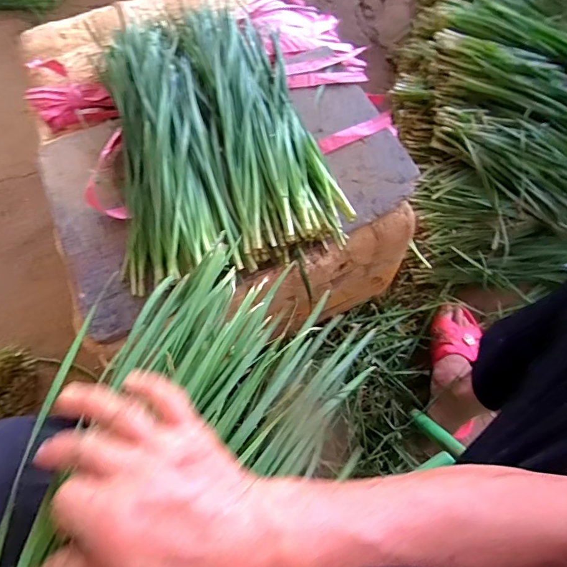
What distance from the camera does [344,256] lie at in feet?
1.633

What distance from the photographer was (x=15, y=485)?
0.290 meters

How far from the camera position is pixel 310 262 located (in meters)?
0.488

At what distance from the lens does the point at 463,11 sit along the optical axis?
718 millimetres

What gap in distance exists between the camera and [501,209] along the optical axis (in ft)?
2.155

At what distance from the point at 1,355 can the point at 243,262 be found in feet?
1.694

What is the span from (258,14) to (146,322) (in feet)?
1.733

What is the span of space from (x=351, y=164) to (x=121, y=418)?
379mm

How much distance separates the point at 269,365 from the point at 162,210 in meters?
0.202

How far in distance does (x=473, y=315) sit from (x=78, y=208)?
652mm

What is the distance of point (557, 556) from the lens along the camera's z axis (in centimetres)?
23.7

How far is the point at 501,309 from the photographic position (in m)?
0.708

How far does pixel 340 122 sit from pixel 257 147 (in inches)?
5.40

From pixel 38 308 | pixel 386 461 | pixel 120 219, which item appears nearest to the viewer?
pixel 120 219

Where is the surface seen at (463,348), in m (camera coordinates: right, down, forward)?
(0.303, 0.107, 0.644)

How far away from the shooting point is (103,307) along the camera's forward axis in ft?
1.495

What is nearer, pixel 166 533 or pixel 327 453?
pixel 166 533

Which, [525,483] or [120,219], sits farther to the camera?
[120,219]

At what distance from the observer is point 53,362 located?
30.25 inches

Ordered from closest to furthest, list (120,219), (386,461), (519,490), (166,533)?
(166,533) < (519,490) < (120,219) < (386,461)

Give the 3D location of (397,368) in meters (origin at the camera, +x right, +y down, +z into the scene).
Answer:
(0.204, 0.146, 0.696)

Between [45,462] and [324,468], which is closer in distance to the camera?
[45,462]

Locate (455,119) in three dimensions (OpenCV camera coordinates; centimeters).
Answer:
(29.7, -28.3, 63.5)
